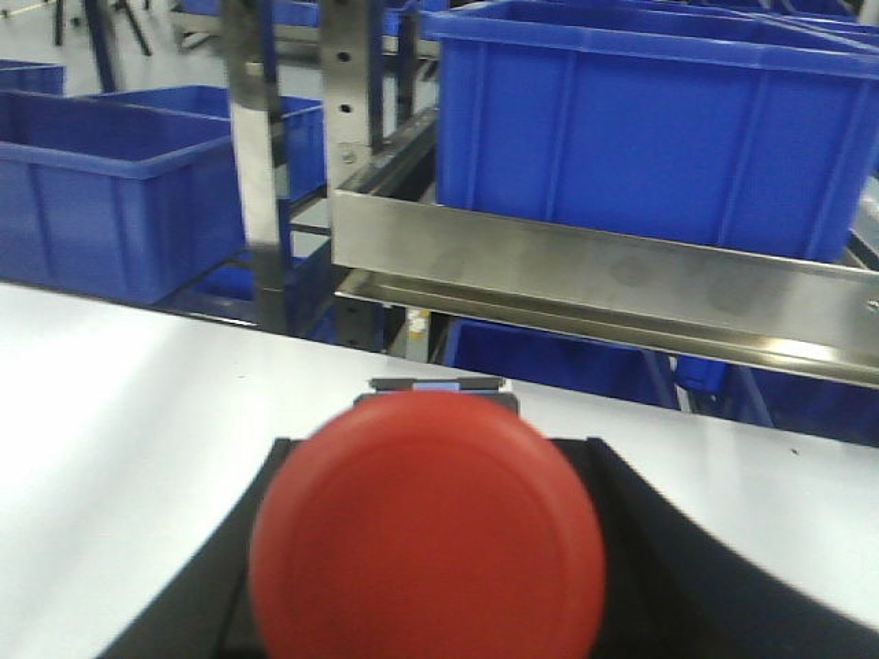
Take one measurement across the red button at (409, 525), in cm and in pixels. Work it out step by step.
Real size ≈ 4.0 cm
Edges: (256, 525), (598, 525)
Size in the image = 598 − 256 = 342 px
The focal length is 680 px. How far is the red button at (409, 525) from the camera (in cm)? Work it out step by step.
Depth = focal length × real size / size in the image = 680 × 4.0 / 342 = 8.0 cm
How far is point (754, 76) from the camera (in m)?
0.483
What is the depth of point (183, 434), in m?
0.579
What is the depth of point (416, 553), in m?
0.077
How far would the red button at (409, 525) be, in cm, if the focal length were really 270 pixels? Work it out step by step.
Depth = focal length × real size / size in the image = 270 × 4.0 / 342 = 3.2 cm
